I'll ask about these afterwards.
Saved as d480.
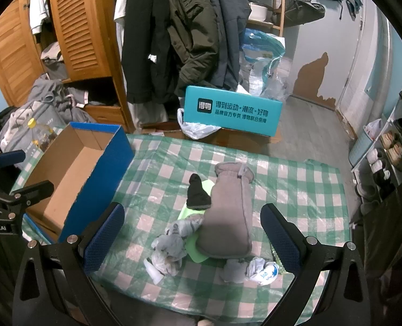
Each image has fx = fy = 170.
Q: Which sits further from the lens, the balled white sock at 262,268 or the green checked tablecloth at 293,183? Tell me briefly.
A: The green checked tablecloth.
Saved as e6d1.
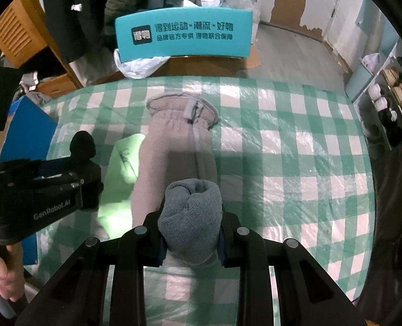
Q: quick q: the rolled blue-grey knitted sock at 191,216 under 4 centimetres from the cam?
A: no
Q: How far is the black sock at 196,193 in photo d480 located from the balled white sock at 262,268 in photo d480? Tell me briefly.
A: approx 20.2 centimetres
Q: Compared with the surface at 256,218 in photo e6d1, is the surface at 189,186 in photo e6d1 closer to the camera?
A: yes
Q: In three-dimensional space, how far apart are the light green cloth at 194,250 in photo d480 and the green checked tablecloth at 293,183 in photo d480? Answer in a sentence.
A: I'd say 29.8 centimetres.
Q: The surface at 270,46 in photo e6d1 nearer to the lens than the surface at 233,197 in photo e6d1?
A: no
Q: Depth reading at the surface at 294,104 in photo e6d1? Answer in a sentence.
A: I'd say 23.2 centimetres.
